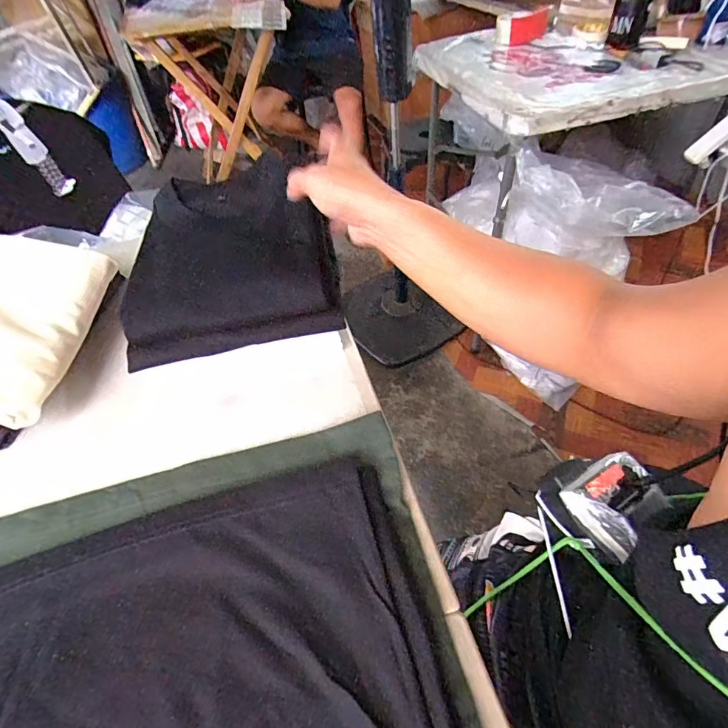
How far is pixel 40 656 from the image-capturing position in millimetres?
303

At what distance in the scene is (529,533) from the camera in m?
0.51

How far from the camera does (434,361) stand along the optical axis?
4.843ft

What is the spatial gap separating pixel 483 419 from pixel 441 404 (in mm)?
135

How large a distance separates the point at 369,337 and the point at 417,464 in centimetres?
49.5

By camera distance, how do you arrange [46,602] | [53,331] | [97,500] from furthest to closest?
[53,331] > [97,500] > [46,602]

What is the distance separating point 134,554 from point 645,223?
112.7cm

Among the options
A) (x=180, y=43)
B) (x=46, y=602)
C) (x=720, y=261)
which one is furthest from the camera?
(x=180, y=43)

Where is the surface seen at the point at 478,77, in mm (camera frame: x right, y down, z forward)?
(282, -703, 1066)

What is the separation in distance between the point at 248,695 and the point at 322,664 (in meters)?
0.05

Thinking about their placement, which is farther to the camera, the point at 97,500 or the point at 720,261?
the point at 720,261

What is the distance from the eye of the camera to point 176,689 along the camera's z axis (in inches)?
11.29

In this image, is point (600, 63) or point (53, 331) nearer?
point (53, 331)

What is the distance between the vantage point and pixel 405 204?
384 millimetres

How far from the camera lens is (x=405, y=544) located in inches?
13.12

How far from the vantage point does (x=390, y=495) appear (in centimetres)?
35.8

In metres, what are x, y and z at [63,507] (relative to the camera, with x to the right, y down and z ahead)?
(-0.265, 0.126, 0.382)

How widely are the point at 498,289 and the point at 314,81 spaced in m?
2.36

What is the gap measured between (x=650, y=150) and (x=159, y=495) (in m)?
2.47

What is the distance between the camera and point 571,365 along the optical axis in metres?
0.37

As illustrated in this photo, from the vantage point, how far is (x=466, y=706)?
0.27 m

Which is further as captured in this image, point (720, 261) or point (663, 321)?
point (720, 261)

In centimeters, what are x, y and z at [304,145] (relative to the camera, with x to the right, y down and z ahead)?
(-33.6, -123.9, 245.4)
